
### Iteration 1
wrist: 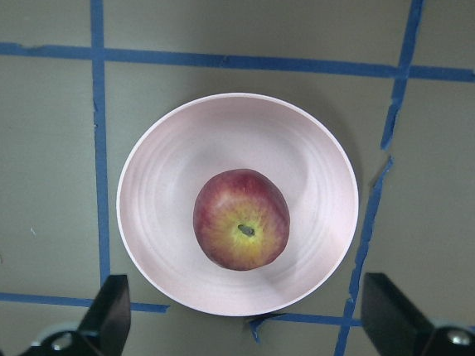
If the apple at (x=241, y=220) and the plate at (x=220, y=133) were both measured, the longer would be the plate.

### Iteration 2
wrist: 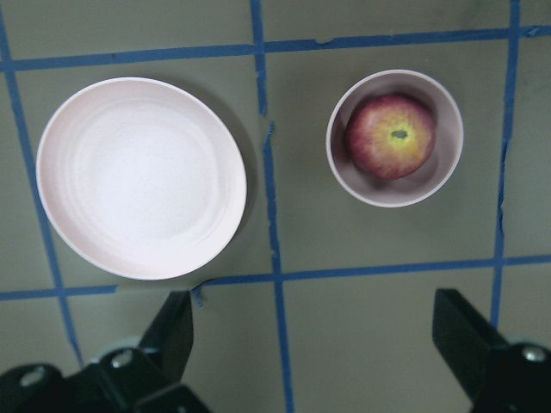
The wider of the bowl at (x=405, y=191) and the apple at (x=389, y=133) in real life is the bowl.
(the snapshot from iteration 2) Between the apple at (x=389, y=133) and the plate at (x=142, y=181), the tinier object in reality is the apple.
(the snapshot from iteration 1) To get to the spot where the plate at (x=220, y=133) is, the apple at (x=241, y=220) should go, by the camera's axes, 0.014 m to the left, 0.067 m up and 0.047 m forward.
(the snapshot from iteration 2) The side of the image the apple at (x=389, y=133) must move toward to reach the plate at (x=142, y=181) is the left.
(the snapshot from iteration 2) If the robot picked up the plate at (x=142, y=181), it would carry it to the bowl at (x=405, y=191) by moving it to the right in the frame.
